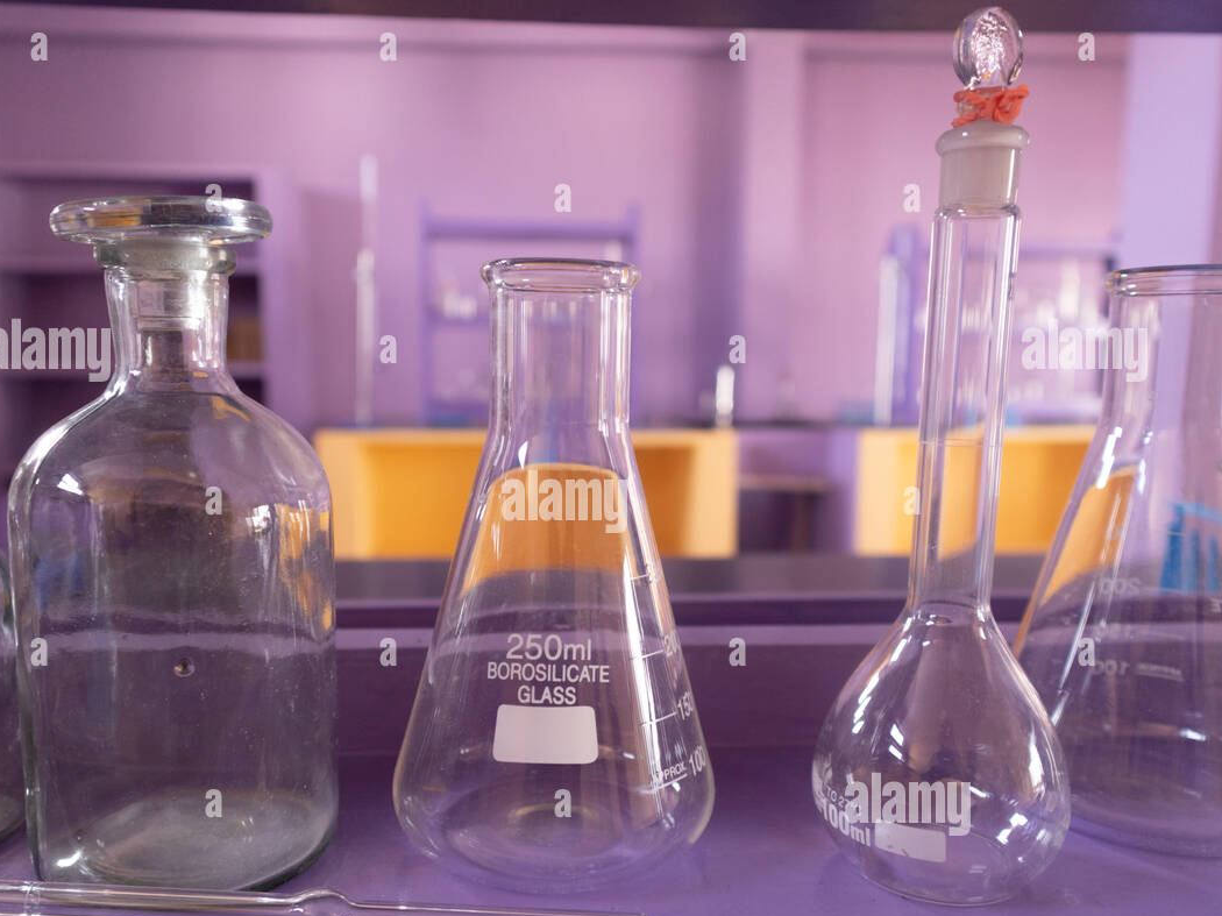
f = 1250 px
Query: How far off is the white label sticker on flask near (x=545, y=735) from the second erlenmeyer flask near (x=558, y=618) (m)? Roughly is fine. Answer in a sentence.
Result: The vector from the second erlenmeyer flask near (x=558, y=618) to the white label sticker on flask near (x=545, y=735) has a length of 0.03 m.
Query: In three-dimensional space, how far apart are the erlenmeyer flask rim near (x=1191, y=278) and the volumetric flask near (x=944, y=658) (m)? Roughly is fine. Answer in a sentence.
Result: The erlenmeyer flask rim near (x=1191, y=278) and the volumetric flask near (x=944, y=658) sit about 0.10 m from each other.
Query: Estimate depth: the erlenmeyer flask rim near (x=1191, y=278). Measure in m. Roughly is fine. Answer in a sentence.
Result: The erlenmeyer flask rim near (x=1191, y=278) appears at a camera distance of 0.29 m.
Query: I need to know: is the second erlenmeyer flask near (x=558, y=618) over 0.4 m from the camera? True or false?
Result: False
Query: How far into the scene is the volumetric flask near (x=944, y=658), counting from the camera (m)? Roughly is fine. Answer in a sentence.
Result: The volumetric flask near (x=944, y=658) is at a depth of 0.29 m.
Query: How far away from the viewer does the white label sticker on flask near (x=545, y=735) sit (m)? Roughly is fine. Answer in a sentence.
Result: From the viewpoint of this photo, the white label sticker on flask near (x=545, y=735) is 0.29 m away.
